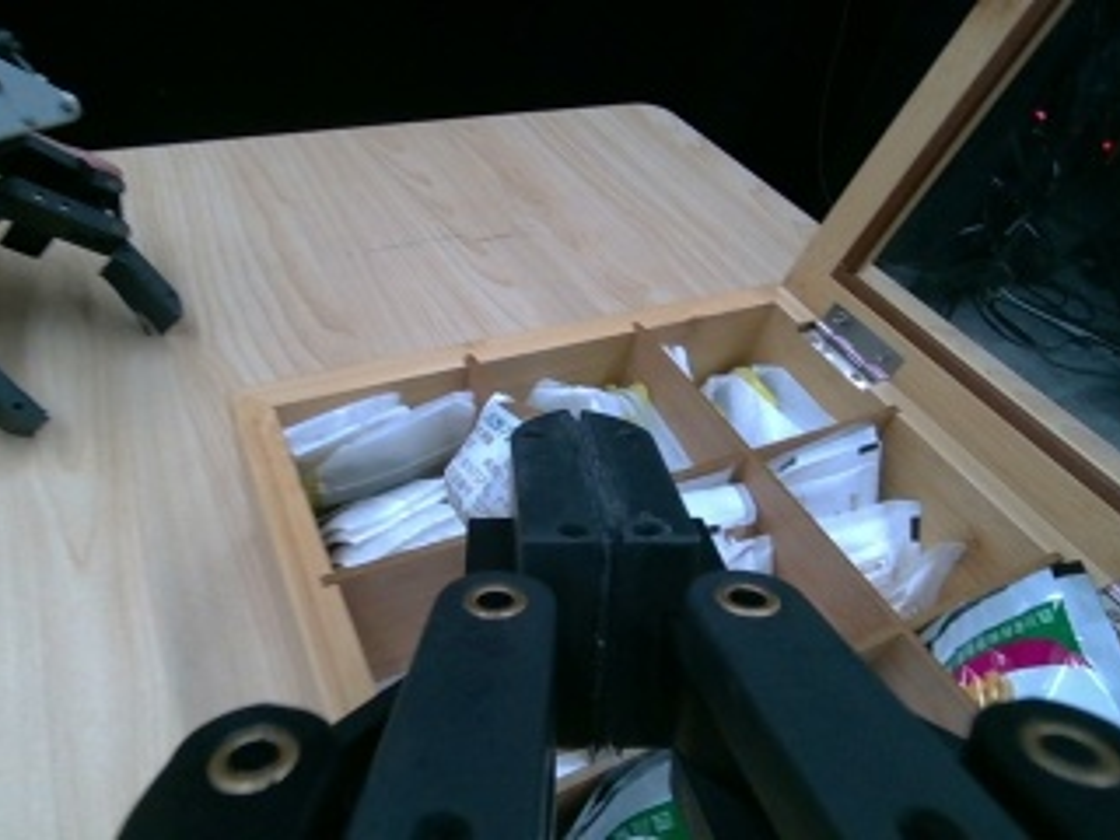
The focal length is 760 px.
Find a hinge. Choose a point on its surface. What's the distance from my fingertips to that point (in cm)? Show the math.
Where the fingertips would meet: at (573, 464), depth ~ 11.2 cm
Hinge: at (841, 337), depth ~ 30.4 cm
Forward = object depth - fingertip depth = 30.4 - 11.2 = 19.2 cm
Right of the fingertips ~ 12.3 cm
Down from the fingertips ~ -3.9 cm
Straight-line distance = sqrt(forward**2 + right**2 + down**2) = sqrt(19.2**2 + 12.3**2 + (-3.9)**2) = 23.1 cm
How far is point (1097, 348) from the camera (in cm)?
25.2
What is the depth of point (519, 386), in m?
0.281
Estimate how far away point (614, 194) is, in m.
0.521
